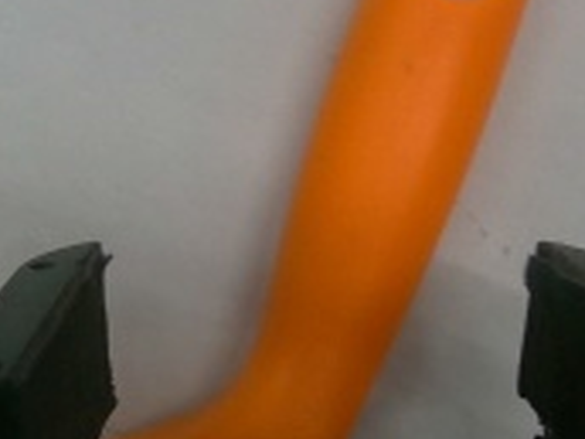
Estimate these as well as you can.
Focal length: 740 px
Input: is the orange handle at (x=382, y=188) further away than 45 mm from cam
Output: Yes
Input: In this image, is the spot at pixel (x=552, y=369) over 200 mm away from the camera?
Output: No
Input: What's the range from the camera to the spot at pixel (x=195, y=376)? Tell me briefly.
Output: Depth: 123 mm.
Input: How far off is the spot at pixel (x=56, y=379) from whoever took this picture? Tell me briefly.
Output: Depth: 74 mm.
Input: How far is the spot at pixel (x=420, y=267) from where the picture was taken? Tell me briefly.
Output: Approximately 113 mm.
